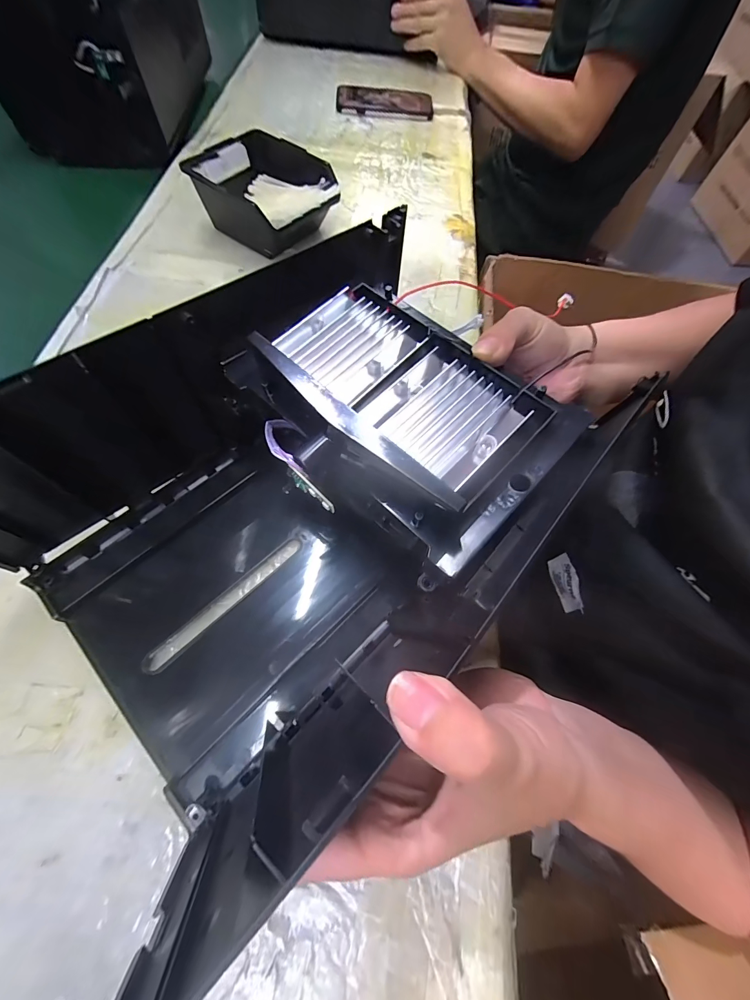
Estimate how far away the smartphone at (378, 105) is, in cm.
61.4
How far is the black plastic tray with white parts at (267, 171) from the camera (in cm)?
41.9
